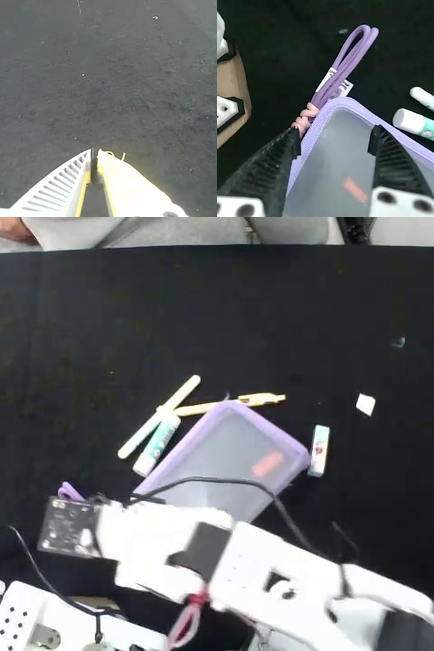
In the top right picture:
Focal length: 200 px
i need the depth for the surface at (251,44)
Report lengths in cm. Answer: 20.2cm.
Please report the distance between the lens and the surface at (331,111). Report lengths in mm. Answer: 187mm.
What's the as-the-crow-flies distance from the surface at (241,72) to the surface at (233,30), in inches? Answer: 1.7in.
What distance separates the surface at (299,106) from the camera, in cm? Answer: 21.0cm.
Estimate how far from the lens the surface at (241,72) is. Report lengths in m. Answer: 0.200m.
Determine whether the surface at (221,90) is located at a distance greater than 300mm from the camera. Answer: No.
